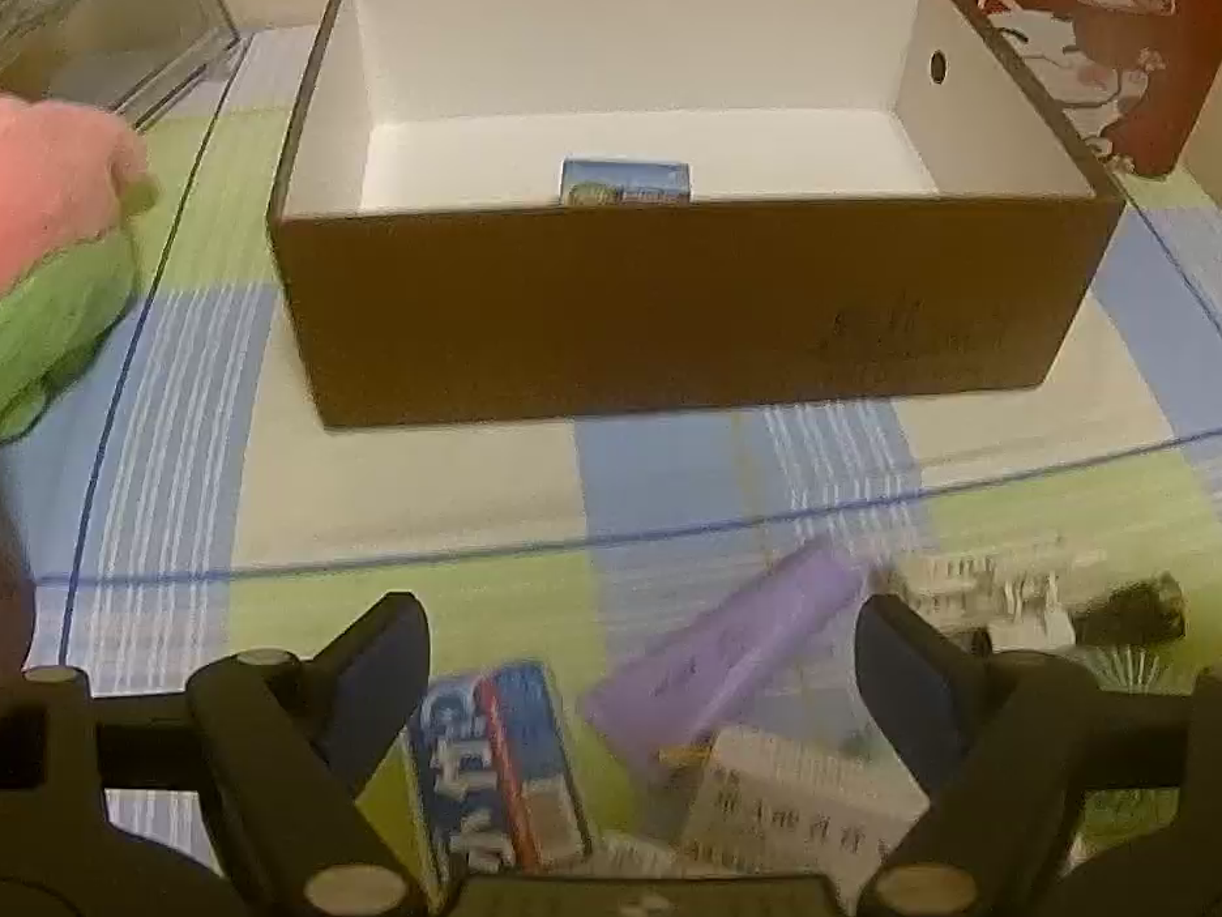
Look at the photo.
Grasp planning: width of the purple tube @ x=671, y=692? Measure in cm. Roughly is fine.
~3 centimeters.

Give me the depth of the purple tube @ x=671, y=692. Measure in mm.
~334 millimeters.

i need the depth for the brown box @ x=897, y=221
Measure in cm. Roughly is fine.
~36 centimeters.

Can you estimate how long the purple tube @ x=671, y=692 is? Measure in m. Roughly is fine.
~0.11 meters.

